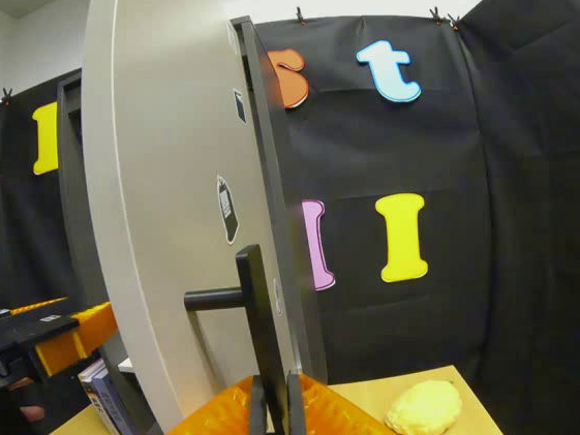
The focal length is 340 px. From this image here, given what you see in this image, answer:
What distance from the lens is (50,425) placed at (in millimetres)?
729

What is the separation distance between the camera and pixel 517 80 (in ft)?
2.033

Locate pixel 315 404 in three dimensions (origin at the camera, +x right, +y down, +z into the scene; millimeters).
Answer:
(10, 72, 96)

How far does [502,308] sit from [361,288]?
429mm

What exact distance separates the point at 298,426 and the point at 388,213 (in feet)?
2.647

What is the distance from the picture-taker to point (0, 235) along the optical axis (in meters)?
0.766

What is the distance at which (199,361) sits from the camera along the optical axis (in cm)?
10.4

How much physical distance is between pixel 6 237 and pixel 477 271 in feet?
4.748

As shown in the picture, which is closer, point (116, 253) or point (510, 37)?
point (116, 253)

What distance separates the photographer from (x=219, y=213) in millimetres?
171

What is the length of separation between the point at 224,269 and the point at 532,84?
32.85 inches

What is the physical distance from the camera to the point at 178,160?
0.123 metres

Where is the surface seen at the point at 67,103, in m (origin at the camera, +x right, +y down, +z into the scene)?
(-0.353, -0.213, 0.417)

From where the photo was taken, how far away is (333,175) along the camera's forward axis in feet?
2.765

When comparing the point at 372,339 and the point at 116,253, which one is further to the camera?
the point at 372,339

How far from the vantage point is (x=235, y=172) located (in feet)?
0.752

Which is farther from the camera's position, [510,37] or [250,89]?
[510,37]

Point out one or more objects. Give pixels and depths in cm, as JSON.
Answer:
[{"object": "door", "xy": [170, 187], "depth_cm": 11.2}]
